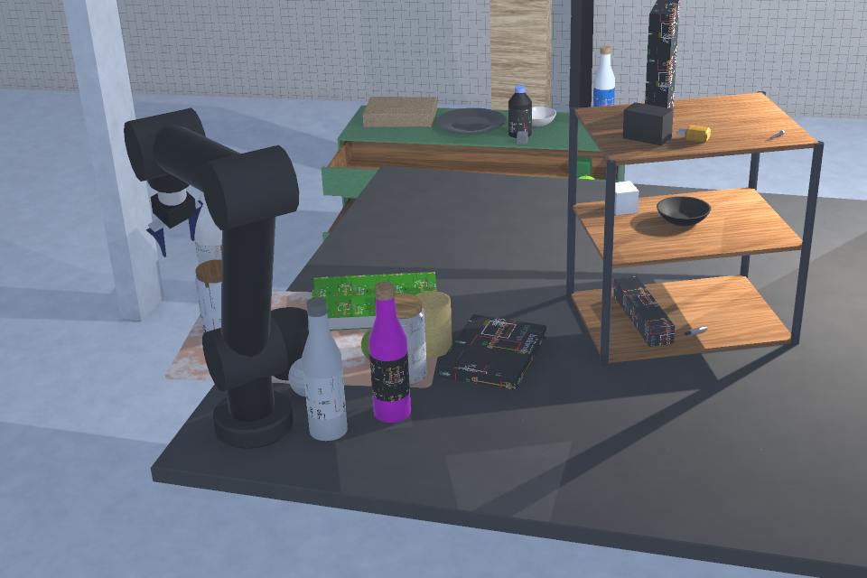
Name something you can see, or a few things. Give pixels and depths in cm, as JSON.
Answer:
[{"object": "bowl", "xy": [683, 210], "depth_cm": 213.2}]

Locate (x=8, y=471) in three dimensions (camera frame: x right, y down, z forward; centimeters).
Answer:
(-102.2, 44.0, 293.0)

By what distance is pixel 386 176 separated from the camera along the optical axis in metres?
2.807

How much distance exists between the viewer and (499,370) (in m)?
2.016

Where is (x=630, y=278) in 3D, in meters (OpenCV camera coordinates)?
(0.362, -0.019, 2.236)

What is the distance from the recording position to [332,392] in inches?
73.27

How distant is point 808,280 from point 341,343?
2.916 ft

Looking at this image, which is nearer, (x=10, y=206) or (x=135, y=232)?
(x=135, y=232)

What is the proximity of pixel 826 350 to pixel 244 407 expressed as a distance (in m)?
0.986

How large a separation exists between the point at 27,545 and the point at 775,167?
2.886 metres

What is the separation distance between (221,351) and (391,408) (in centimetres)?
28.9

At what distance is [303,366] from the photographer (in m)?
1.853

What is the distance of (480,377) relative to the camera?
201.7 centimetres

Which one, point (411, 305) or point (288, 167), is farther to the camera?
point (411, 305)

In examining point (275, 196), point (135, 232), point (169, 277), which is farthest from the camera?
point (169, 277)

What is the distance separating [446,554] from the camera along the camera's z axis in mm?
2611

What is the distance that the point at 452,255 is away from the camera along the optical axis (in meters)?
2.444

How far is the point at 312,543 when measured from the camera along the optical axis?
2661mm
